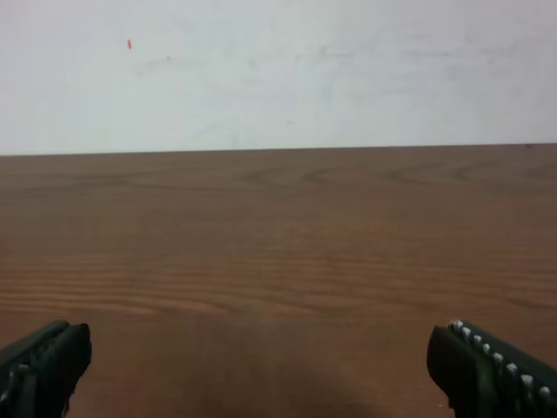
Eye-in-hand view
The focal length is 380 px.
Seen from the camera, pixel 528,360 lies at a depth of 74 mm.
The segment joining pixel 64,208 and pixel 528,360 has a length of 505 mm.
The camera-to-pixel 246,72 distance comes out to 553 mm.
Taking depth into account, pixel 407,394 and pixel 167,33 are 519 mm apart.
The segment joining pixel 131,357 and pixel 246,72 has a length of 420 mm.
